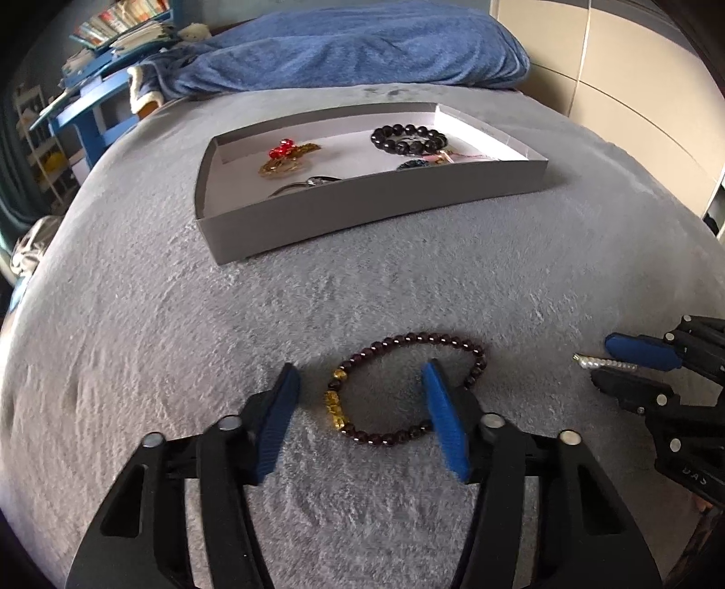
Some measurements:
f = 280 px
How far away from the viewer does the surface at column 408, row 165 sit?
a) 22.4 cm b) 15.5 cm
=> a
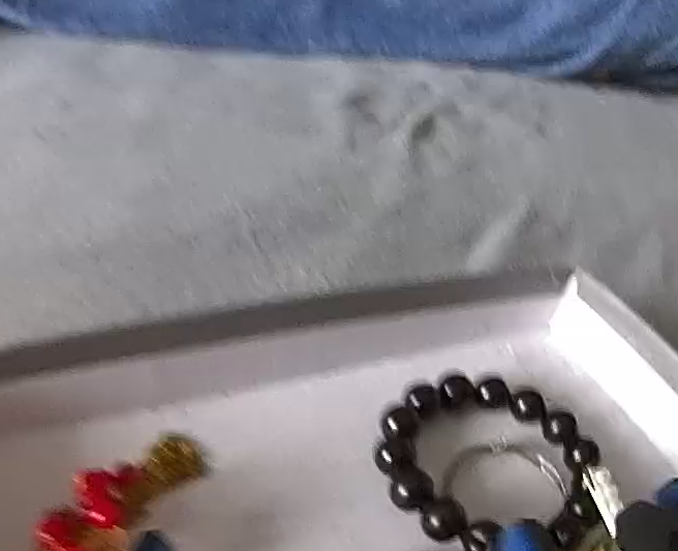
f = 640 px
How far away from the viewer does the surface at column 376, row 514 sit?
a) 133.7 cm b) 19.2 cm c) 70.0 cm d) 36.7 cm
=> b
